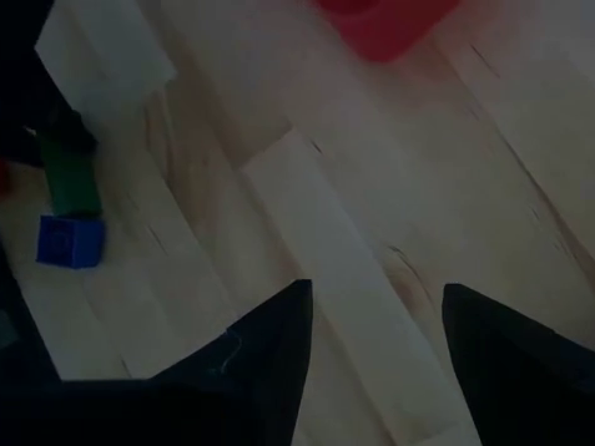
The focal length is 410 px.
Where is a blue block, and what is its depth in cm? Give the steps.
Position in the image: (70, 236)
Edge pixels: (69, 266), (72, 218)
Size in pixels = √((72 − 69)² + (266 − 218)²) = 48 px
True size ≈ 3.1 cm
Distance from the camera = focal length × true size / size in pixels = 410 × 3.1 / 48 = 26.5 cm
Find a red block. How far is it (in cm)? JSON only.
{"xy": [383, 25], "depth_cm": 18.0}
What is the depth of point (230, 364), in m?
0.06
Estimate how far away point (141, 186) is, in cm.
27.2
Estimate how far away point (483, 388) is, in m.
0.08
